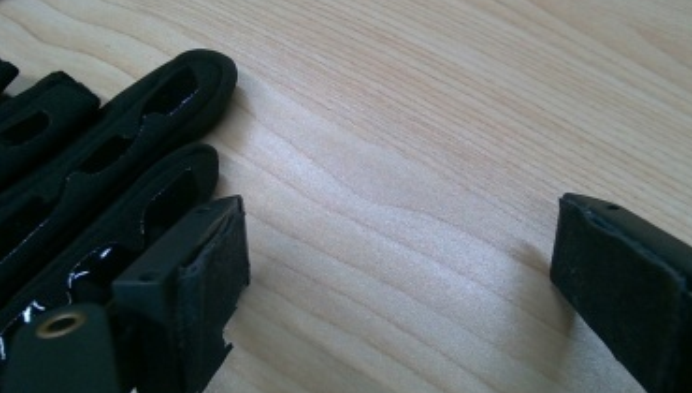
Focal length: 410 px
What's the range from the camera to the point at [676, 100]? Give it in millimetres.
The point at [676, 100] sits about 127 mm away.
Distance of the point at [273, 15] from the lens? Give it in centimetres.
I'd estimate 15 cm.
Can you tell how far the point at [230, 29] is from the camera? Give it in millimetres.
Somewhere near 150 mm.
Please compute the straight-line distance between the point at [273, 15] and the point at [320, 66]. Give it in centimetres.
3 cm or so.
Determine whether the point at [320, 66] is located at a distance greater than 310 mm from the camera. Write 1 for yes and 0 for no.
0
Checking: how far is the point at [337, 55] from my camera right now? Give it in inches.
Approximately 6 in.
